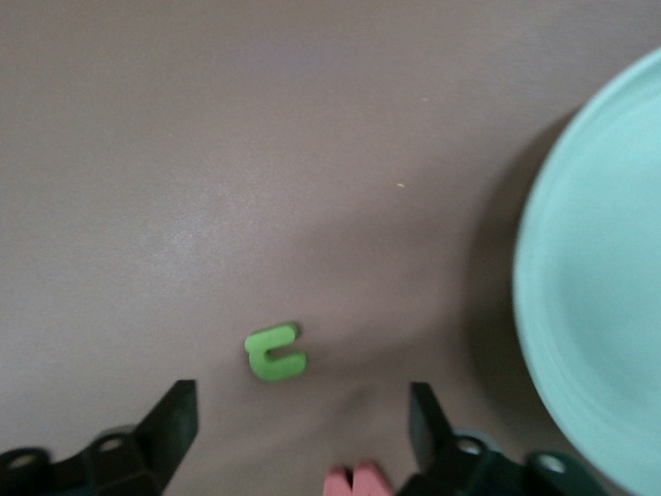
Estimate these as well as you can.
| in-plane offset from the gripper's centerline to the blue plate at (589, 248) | right: 5 inches; up: 2 inches |
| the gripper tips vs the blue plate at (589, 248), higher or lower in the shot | lower |
